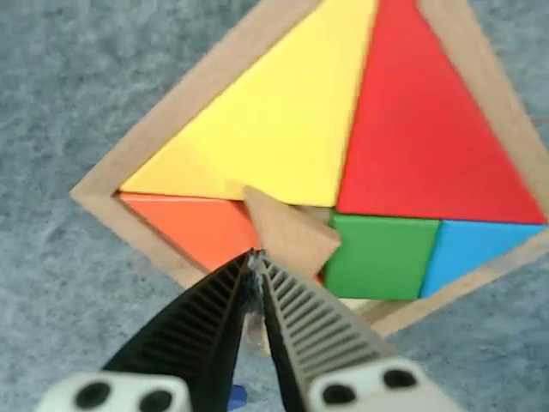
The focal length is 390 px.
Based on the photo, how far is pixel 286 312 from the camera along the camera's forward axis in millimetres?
98

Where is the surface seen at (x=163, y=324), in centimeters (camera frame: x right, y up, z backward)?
(-2.7, -2.8, -9.3)

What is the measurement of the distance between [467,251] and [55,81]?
0.467ft

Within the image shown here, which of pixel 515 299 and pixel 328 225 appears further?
pixel 515 299

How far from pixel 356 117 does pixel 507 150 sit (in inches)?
1.82

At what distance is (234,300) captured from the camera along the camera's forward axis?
0.11m

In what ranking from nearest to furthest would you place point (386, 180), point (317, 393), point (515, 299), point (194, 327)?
point (317, 393), point (194, 327), point (386, 180), point (515, 299)

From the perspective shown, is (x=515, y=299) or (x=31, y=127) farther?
(x=515, y=299)

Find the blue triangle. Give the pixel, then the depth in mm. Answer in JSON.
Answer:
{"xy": [467, 253], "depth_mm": 132}

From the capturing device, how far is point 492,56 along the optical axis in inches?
4.00

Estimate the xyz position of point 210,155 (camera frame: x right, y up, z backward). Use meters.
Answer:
(-0.020, 0.015, -0.118)

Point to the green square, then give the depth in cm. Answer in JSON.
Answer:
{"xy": [381, 253], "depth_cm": 13.3}

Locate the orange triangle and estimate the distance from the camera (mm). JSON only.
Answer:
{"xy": [202, 227], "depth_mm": 133}

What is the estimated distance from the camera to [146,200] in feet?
0.42

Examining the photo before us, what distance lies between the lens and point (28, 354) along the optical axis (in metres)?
0.18

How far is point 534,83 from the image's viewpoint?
0.11 m

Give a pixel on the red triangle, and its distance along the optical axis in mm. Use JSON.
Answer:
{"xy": [419, 130], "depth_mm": 111}

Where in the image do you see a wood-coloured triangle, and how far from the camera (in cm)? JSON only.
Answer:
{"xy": [287, 227], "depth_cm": 12.4}

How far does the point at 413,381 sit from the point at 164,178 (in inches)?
3.48

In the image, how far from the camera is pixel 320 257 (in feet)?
0.42

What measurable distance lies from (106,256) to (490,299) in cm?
15.0

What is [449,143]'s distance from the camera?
0.371 feet

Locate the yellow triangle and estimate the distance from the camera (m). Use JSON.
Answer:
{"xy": [274, 112], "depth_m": 0.110}
